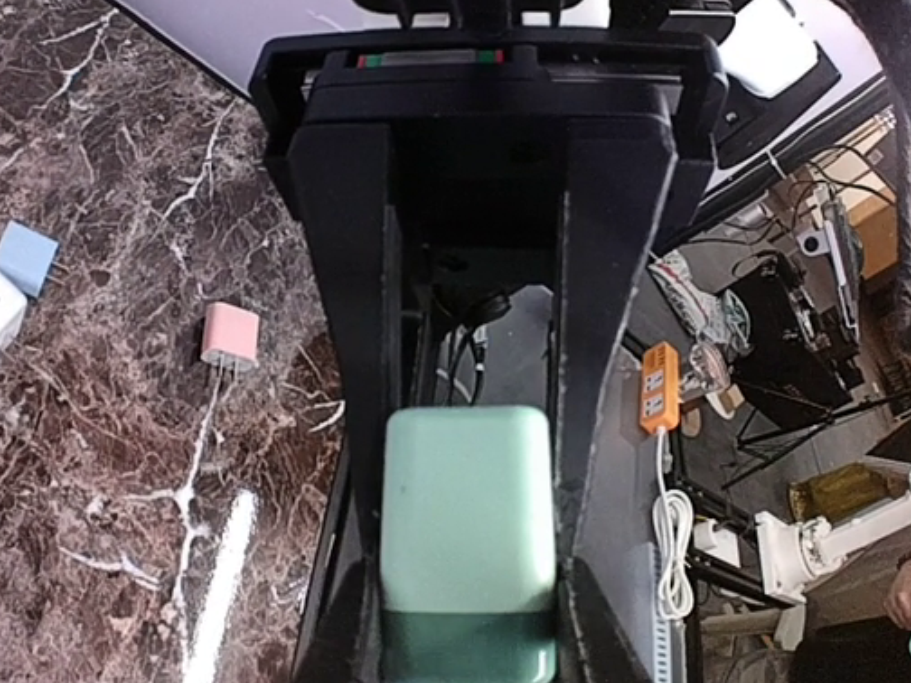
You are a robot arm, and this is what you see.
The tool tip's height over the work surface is 35.0 cm.
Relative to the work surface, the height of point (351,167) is 36.1 cm.
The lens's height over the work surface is 42.7 cm.
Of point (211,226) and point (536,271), point (536,271) is higher.
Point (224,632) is 0.0 cm above the work surface.
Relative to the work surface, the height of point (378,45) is 37.0 cm.
